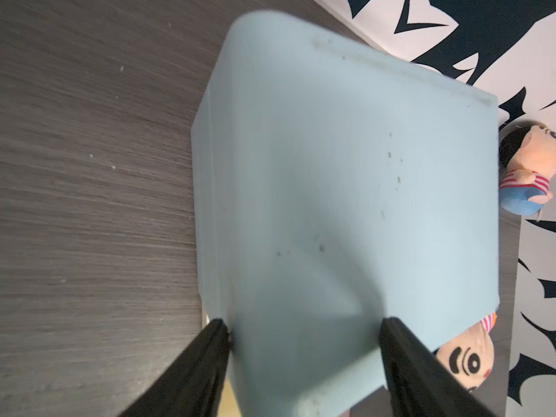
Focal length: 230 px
Q1. Estimate the camera's range to pixel [276, 312]. Use cm. Digits only.
A1. 7.5

Q2. Estimate the camera's range to pixel [75, 229]. Use cm. Digits only.
A2. 18.6

Q3. Estimate the camera's range to pixel [443, 277]. Use cm. Digits only.
A3. 11.2

Q4. Estimate the camera's range to pixel [247, 124]. Use cm. Digits only.
A4. 7.5

